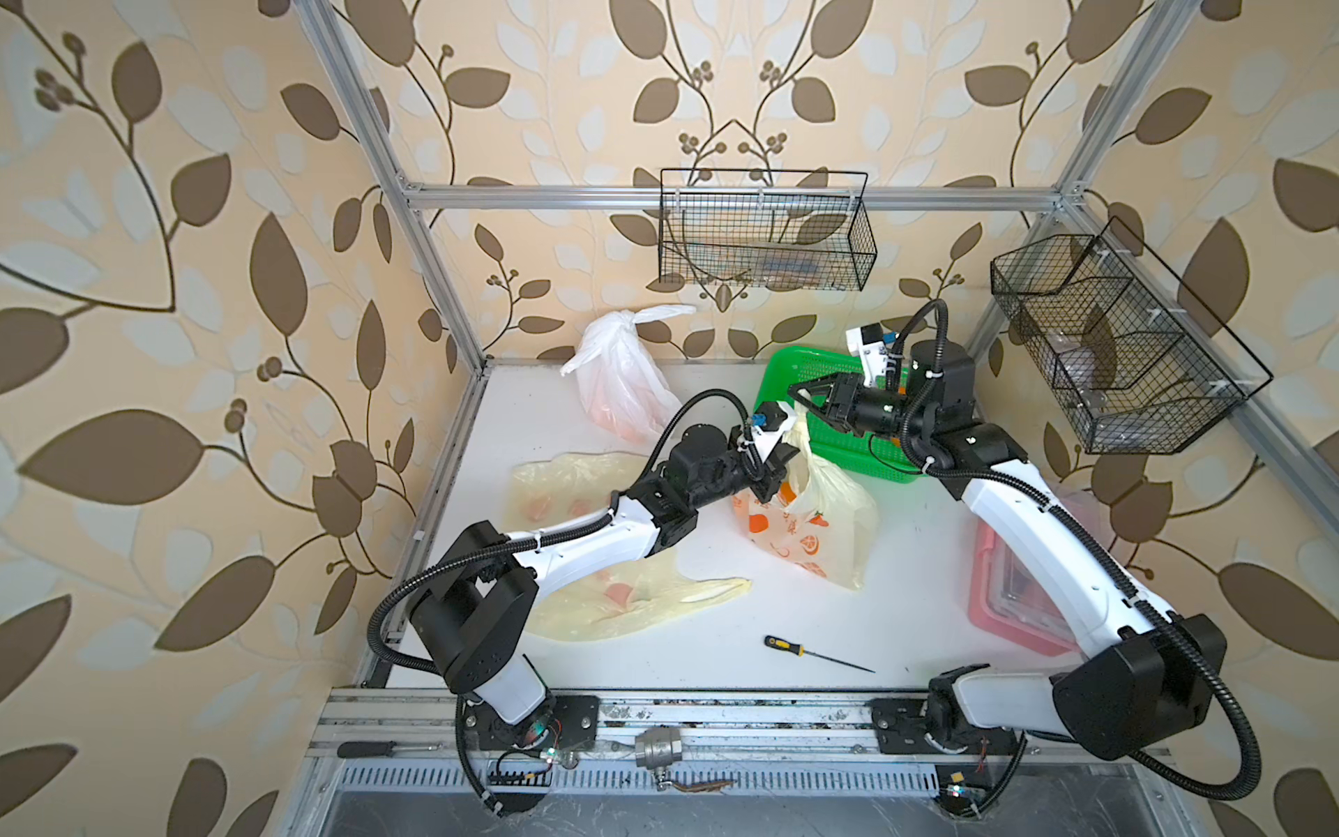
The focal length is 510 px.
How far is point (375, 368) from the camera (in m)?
0.893
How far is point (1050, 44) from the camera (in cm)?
76.8
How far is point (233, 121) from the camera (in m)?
0.620
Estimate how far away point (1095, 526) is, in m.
0.836
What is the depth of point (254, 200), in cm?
64.6
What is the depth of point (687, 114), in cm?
83.5
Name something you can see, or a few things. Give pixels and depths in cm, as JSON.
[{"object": "white plastic bag", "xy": [627, 394], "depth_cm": 100.2}, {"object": "metal cylinder fitting", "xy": [658, 747], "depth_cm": 70.0}, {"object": "black handled tool on rail", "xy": [372, 749], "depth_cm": 71.8}, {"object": "yellow black screwdriver", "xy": [781, 644], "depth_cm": 82.1}]
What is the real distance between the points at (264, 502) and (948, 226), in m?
1.197
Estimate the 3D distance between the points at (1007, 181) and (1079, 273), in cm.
21.1
